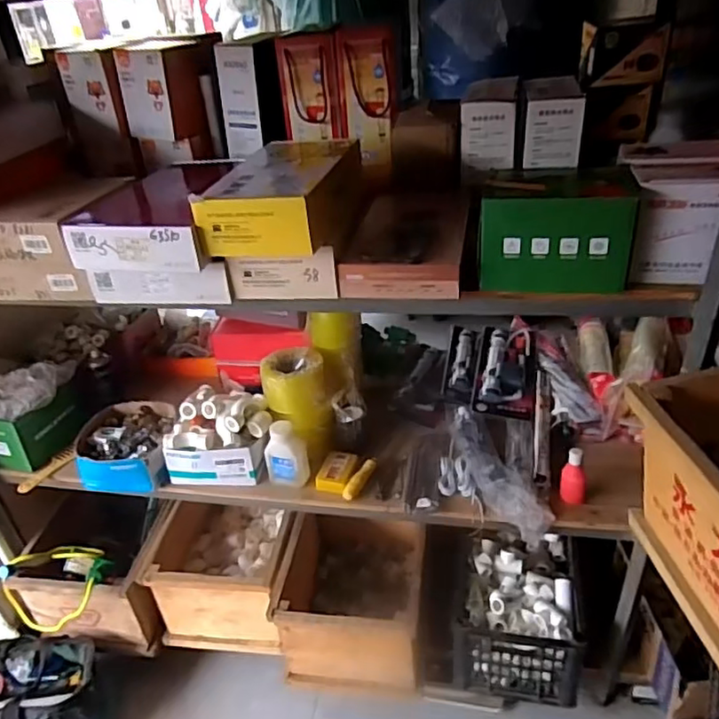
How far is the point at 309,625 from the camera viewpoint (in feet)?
4.259

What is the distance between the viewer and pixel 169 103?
1227 mm

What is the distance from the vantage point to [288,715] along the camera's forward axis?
4.992ft

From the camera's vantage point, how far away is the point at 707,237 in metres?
0.844

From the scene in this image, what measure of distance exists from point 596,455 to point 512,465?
21.9 cm

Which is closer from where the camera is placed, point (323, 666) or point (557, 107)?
point (557, 107)

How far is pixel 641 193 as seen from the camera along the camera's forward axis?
2.766 ft

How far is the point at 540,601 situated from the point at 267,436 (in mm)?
689

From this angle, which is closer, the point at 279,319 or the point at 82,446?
the point at 82,446

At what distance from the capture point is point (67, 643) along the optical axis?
1458 millimetres

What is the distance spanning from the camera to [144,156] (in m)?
1.300

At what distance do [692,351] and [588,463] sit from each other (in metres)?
0.507

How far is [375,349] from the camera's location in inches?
65.78

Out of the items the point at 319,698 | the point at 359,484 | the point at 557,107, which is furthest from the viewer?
the point at 319,698

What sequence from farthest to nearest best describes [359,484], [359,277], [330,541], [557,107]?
[330,541]
[359,484]
[557,107]
[359,277]

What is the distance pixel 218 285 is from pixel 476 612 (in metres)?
0.927

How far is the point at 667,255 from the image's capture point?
2.860 feet

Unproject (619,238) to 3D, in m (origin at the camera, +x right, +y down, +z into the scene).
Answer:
(0.349, -0.163, 0.833)

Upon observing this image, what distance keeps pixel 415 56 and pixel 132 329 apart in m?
1.607

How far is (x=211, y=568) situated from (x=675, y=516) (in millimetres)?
1169

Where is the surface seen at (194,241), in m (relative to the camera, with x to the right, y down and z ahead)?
(-0.241, -0.171, 0.880)

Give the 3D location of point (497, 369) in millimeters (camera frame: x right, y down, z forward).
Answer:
(336, 26, 1493)

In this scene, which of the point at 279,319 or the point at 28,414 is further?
the point at 279,319
